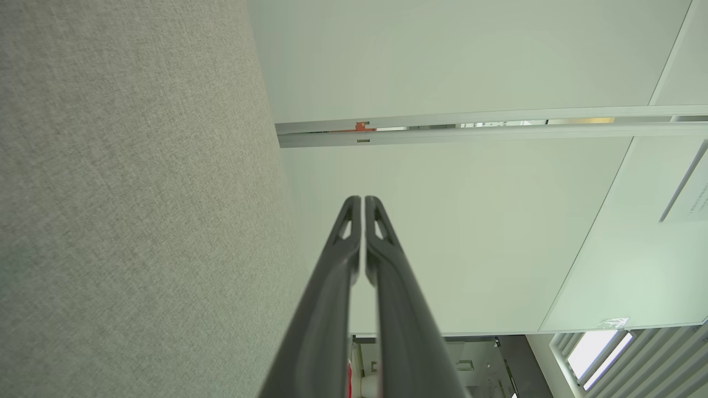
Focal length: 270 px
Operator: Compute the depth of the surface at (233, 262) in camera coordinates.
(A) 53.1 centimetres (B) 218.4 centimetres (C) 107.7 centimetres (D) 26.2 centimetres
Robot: (D)
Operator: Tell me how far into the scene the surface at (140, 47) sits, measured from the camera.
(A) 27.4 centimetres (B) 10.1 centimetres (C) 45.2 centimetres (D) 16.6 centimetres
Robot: (D)
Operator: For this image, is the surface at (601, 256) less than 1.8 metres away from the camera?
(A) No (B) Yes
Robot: (B)
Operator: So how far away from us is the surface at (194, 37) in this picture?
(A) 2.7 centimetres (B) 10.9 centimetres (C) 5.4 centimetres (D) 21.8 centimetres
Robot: (D)
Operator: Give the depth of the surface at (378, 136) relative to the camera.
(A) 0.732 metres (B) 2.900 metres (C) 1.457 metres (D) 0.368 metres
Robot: (A)
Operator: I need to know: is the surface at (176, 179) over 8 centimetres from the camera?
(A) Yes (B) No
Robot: (A)
